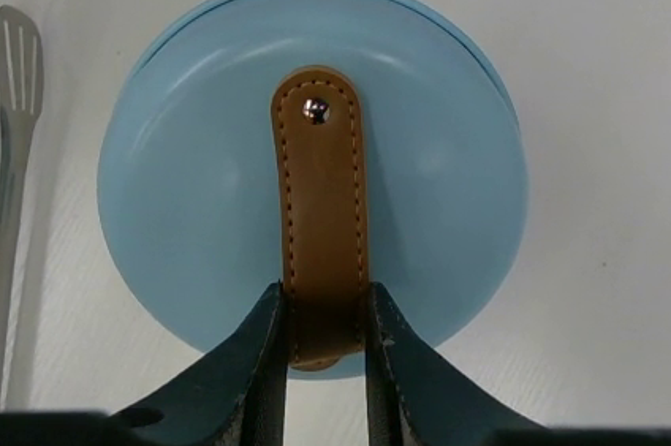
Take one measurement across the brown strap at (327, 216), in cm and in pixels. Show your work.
Real size ≈ 1.9 cm
Endpoints: (282, 220), (366, 214)
Apparent size = √((366 - 282)² + (220 - 214)²) = 84 px
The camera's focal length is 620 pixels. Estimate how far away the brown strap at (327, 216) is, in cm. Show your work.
Depth = focal length · real size / apparent size = 620 · 1.9 / 84 = 14.0 cm
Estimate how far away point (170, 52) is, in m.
0.142
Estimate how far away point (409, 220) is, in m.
0.151
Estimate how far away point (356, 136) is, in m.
0.139
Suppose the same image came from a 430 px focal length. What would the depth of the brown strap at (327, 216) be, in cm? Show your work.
Depth = focal length · real size / apparent size = 430 · 1.9 / 84 = 9.7 cm
